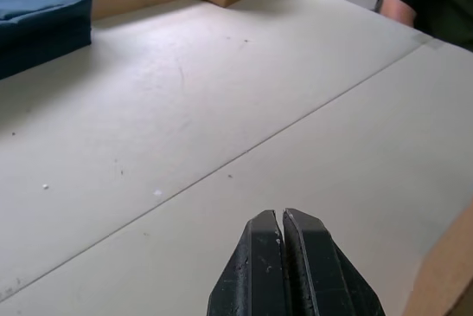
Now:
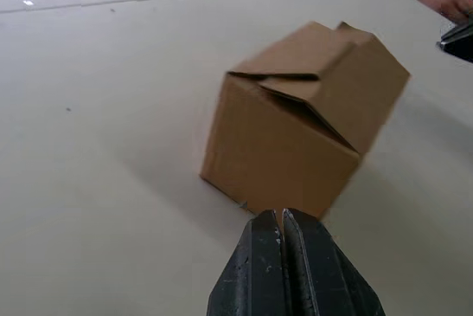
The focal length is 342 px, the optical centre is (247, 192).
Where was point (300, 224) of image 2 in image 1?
on the gripper
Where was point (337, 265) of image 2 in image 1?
on the gripper
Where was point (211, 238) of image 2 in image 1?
out of view
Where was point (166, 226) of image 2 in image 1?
out of view
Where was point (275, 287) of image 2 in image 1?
on the gripper
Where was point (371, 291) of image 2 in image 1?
on the gripper
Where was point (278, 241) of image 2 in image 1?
on the gripper
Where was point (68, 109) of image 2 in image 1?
out of view
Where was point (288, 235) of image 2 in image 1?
on the gripper
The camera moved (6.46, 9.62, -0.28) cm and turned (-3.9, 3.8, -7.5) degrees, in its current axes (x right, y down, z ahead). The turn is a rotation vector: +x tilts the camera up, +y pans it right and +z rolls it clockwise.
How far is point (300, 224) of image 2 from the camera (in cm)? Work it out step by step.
In image 1: it moves with the camera, so can't triangulate
Depth ≈ 7.7 cm
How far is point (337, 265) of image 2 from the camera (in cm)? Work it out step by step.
In image 1: it moves with the camera, so can't triangulate
Depth ≈ 6.6 cm
